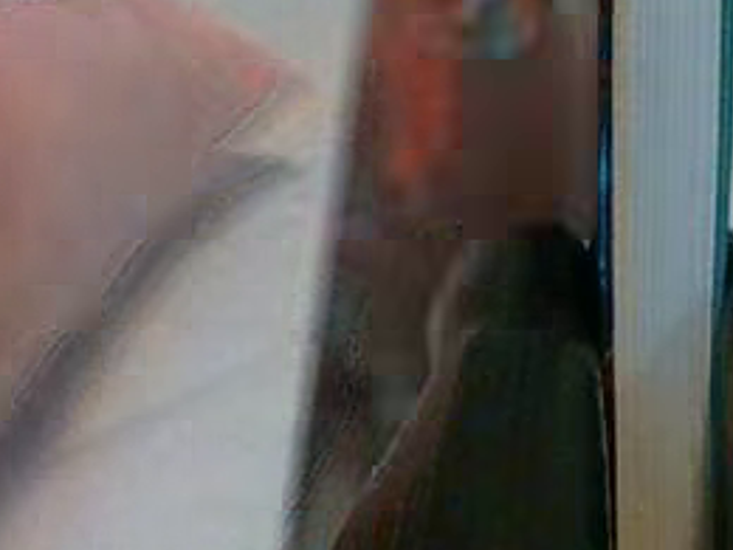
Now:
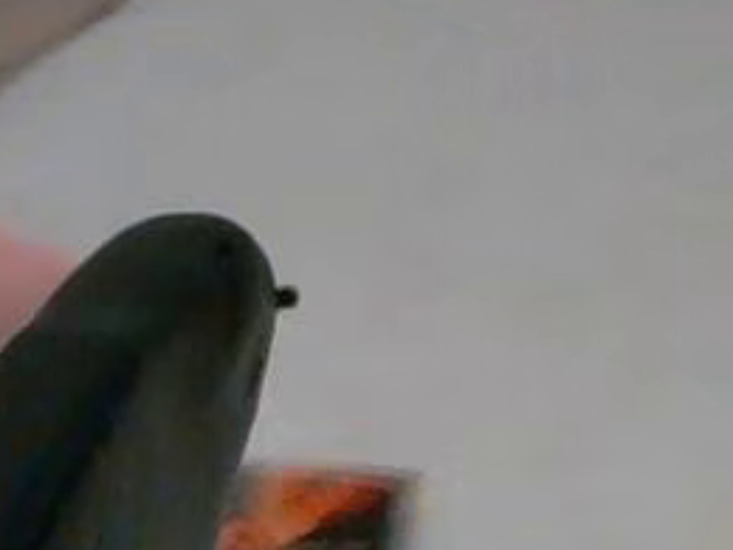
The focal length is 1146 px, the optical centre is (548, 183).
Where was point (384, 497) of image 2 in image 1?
hidden
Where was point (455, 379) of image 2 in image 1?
hidden
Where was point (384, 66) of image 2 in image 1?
out of view
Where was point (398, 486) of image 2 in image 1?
hidden
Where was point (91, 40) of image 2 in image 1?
out of view
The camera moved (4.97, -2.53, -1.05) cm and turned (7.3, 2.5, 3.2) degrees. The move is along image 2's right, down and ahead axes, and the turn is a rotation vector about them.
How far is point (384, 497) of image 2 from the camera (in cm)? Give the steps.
Match in image 1: hidden, so can't triangulate
Depth by eye ≈ 39.9 cm
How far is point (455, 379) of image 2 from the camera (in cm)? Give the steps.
Match in image 1: hidden, so can't triangulate
Depth by eye ≈ 48.1 cm
